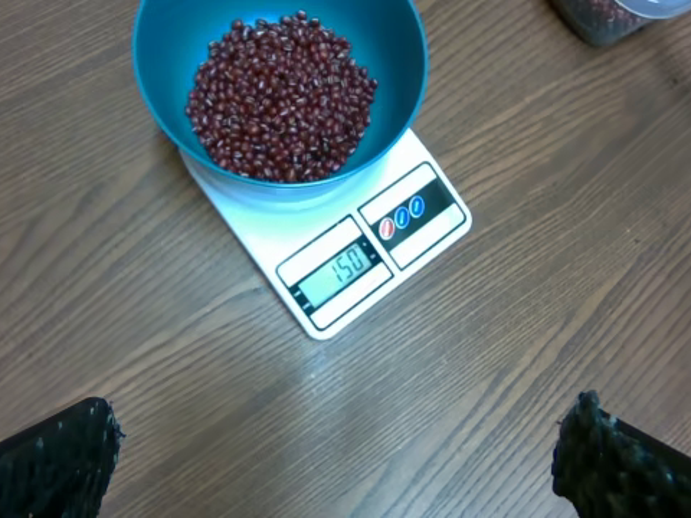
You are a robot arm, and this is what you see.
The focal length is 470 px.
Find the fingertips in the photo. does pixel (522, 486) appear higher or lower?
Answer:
Lower
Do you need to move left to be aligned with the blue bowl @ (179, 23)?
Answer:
Yep
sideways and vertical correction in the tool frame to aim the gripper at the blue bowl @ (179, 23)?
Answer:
Left 103 millimeters / up 77 millimeters
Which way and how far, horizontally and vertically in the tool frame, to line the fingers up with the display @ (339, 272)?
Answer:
Left 5 millimeters / down 81 millimeters
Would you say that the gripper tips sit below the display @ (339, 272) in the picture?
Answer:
Yep
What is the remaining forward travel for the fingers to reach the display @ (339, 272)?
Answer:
222 millimeters
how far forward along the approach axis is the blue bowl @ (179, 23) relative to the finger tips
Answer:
250 millimeters
